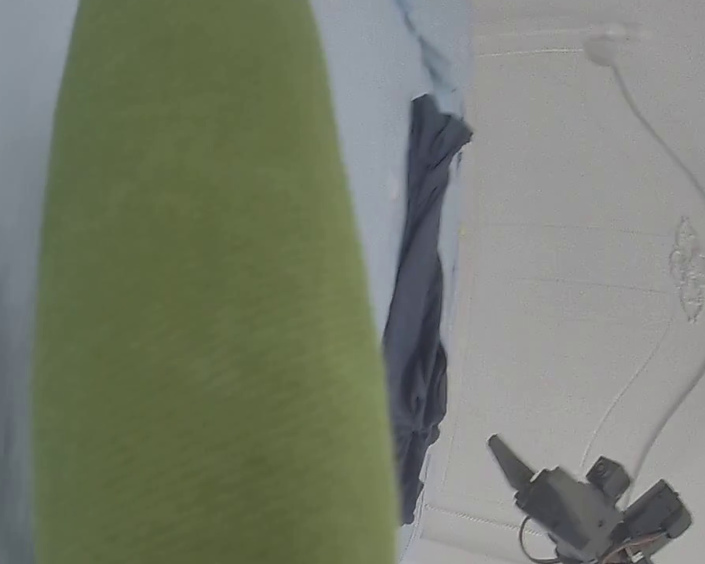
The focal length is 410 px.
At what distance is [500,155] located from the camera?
110.6 cm

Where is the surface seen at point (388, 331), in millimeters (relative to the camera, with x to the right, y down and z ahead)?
(41, 55, 480)

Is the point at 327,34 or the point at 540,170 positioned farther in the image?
the point at 540,170

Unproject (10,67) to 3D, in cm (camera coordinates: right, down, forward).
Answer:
(-9.9, -7.9, 9.8)

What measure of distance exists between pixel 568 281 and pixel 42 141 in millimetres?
1028

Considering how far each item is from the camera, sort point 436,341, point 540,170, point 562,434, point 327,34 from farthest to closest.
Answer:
1. point 540,170
2. point 562,434
3. point 436,341
4. point 327,34

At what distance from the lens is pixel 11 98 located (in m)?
0.099

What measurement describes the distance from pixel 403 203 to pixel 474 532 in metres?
0.719

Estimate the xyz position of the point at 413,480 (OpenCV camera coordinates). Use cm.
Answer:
(9.8, 26.7, 54.4)

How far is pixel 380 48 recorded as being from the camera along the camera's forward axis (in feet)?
1.622

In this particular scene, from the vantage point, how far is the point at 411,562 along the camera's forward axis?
32.66 inches

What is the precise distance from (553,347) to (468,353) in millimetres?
191

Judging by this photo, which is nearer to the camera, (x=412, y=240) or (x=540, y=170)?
(x=412, y=240)

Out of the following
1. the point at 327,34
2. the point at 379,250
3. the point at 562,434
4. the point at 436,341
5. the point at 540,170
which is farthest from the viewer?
the point at 540,170

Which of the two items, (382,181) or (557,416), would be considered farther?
(557,416)

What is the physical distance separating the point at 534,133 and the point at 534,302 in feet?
1.457

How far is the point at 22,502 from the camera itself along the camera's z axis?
0.090 m

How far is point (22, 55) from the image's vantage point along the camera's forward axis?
10.2 centimetres

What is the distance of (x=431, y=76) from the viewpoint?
0.800 metres

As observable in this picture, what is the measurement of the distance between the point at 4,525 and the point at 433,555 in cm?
96.2

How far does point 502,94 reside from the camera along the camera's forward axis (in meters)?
1.158

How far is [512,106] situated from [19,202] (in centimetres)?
125.1

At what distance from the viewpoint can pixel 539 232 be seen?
1008 millimetres
